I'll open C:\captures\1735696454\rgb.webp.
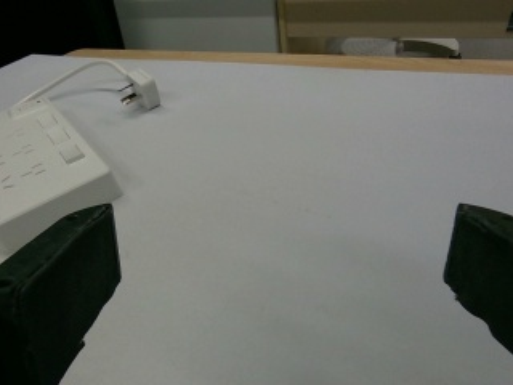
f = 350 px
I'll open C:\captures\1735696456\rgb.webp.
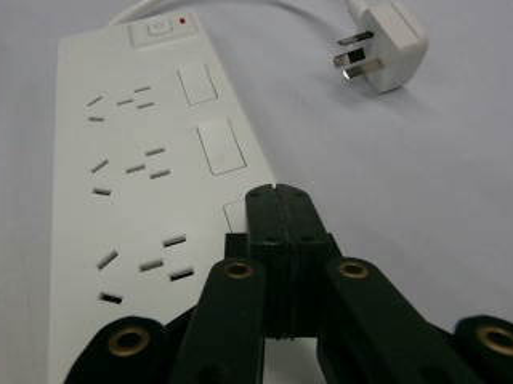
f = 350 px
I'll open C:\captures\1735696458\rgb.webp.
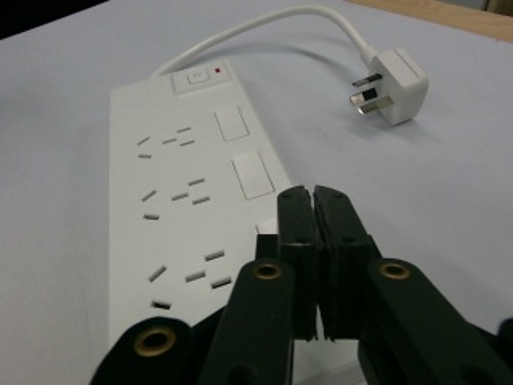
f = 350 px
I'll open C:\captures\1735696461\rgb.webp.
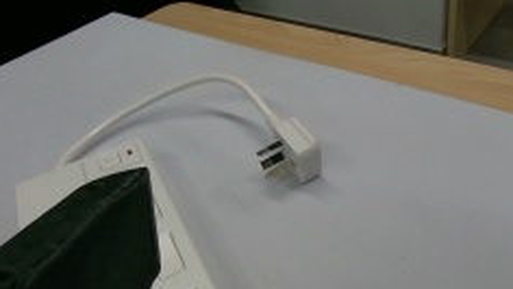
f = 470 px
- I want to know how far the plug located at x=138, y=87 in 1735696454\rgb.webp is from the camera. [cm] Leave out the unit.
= 36.0
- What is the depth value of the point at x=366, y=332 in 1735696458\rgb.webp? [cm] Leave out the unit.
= 7.2
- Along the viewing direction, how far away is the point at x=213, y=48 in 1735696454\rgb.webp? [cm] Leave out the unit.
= 161.7
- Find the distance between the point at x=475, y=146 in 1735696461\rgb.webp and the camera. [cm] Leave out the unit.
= 31.3
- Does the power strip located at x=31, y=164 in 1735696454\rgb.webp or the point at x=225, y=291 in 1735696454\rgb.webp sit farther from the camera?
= power strip located at x=31, y=164 in 1735696454\rgb.webp
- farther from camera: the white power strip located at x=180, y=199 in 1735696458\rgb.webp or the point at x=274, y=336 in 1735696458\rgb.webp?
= white power strip located at x=180, y=199 in 1735696458\rgb.webp
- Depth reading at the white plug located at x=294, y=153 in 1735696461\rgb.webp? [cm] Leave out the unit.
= 29.8
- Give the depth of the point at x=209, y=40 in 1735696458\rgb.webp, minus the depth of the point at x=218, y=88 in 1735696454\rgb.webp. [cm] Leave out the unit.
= -10.4
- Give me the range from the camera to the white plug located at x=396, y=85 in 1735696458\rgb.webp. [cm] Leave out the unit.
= 18.9
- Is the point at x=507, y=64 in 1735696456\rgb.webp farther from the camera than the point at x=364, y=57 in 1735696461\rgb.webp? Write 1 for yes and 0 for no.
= 0
